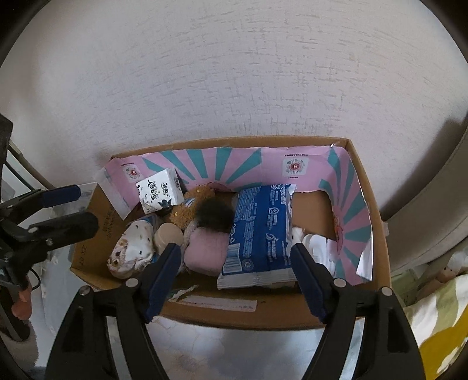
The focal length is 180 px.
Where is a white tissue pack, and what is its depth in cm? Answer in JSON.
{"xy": [159, 193], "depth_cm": 20.3}
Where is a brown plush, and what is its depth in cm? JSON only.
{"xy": [187, 210], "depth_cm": 21.1}
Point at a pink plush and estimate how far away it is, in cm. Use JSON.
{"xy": [205, 251], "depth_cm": 18.1}
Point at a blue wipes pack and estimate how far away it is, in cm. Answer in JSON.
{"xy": [260, 231], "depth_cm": 16.7}
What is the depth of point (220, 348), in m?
0.163
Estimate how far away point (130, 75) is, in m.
0.135
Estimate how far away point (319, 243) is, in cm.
16.7
